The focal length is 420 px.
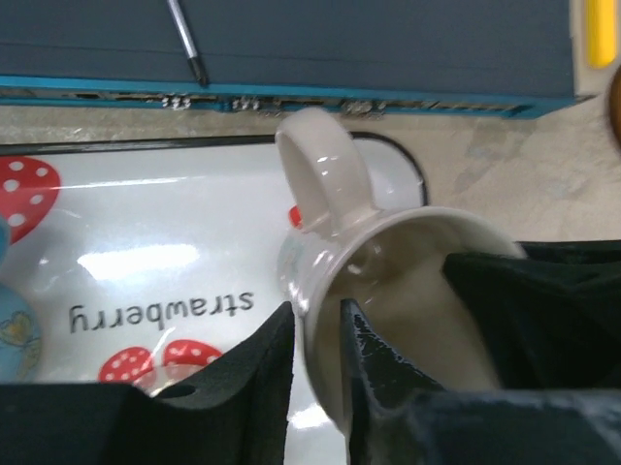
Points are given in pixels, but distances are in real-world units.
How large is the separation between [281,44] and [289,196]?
0.09m

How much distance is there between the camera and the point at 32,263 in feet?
0.83

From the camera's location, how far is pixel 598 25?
30.7cm

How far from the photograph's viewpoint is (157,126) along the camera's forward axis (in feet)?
0.87

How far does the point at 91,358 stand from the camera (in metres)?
0.26

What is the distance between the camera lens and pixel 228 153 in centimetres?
26.6

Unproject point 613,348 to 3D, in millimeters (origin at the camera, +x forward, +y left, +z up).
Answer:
(104, -81, -31)

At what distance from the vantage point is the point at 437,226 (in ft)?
0.53

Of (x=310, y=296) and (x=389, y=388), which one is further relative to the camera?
(x=310, y=296)

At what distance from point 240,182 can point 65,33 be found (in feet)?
0.38

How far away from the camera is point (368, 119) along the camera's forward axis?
11.35 inches

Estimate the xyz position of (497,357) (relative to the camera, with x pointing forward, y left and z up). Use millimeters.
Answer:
(158, -74, -49)

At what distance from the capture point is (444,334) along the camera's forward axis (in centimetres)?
17.8

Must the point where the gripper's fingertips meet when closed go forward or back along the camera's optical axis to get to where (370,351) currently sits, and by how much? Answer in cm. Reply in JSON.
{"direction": "back", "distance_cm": 5.4}

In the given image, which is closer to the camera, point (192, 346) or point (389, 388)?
point (389, 388)

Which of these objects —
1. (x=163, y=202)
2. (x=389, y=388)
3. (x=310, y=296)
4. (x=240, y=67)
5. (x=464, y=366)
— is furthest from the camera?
(x=163, y=202)

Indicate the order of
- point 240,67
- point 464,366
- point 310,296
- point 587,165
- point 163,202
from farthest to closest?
point 587,165 > point 163,202 > point 240,67 > point 464,366 > point 310,296

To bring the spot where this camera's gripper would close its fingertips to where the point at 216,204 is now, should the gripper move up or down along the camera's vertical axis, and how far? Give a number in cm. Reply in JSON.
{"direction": "up", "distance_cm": 4.4}

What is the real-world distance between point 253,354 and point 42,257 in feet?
0.71

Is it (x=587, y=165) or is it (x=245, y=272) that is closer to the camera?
(x=245, y=272)

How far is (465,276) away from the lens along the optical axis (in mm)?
166

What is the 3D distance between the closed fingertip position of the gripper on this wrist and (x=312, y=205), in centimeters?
4.4

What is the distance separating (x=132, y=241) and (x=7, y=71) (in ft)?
0.34

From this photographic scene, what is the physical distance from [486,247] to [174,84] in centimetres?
17.9

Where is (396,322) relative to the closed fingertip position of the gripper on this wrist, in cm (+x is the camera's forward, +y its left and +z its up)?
(4.2, -3.6, -1.5)

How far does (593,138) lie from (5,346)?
415 mm

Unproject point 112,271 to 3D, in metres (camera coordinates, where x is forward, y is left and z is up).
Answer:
(0.261, 0.119, -0.024)
